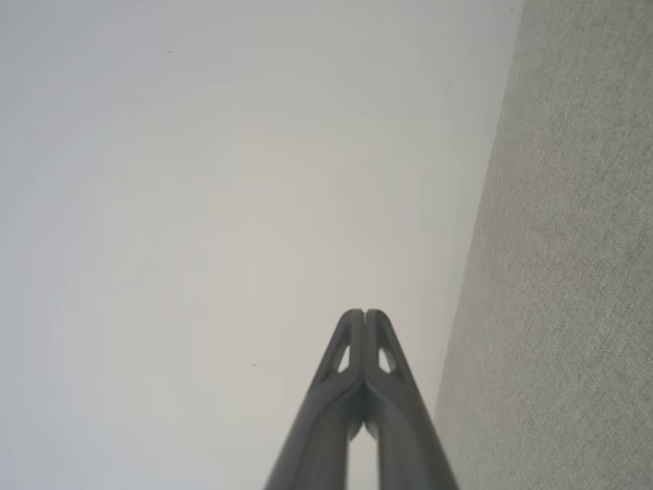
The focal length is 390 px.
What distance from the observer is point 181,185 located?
0.53 metres

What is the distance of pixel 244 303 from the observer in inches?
23.98

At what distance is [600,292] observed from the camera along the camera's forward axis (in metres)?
0.18

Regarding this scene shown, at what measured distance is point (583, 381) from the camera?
0.19m

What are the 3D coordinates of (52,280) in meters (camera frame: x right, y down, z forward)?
(-0.386, 0.050, 0.581)

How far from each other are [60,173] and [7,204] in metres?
0.09

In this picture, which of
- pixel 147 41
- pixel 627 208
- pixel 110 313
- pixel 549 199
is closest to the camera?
pixel 627 208

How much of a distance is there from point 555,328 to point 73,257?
23.44 inches

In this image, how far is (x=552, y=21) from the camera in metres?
0.24

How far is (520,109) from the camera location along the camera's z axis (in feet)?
0.94

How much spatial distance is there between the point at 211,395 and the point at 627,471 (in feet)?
2.07

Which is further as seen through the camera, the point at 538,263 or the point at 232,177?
the point at 232,177

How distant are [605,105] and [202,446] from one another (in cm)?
78.4

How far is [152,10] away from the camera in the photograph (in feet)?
1.47

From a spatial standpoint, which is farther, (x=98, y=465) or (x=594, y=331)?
(x=98, y=465)

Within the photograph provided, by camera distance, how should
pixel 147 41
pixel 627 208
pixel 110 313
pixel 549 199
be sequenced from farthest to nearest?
pixel 110 313 → pixel 147 41 → pixel 549 199 → pixel 627 208

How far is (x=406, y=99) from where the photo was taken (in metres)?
0.50

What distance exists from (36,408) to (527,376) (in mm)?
772

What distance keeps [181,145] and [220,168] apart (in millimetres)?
53

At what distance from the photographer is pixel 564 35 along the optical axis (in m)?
0.22

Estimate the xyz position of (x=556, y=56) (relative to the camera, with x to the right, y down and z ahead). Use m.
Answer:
(0.143, -0.118, 0.234)

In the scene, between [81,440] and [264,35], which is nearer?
[264,35]

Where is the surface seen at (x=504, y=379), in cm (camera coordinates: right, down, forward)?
(14.0, 10.6, 29.7)
